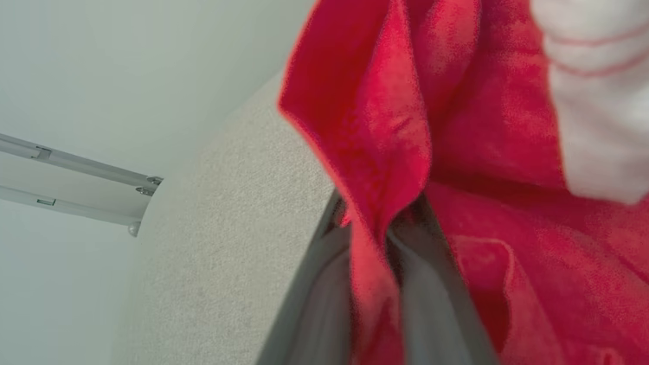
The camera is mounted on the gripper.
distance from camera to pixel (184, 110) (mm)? 955 mm
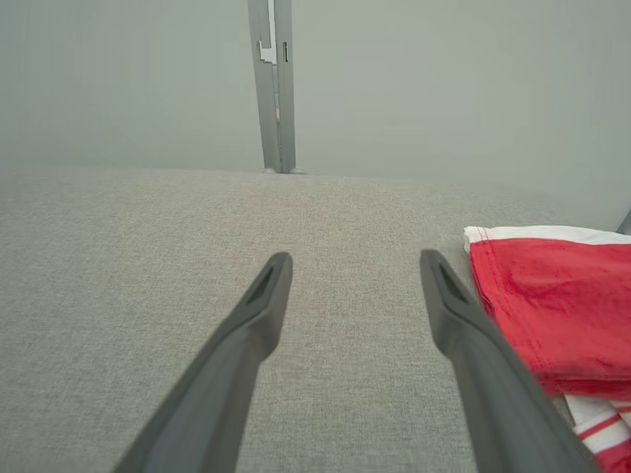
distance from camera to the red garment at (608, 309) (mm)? 180 mm
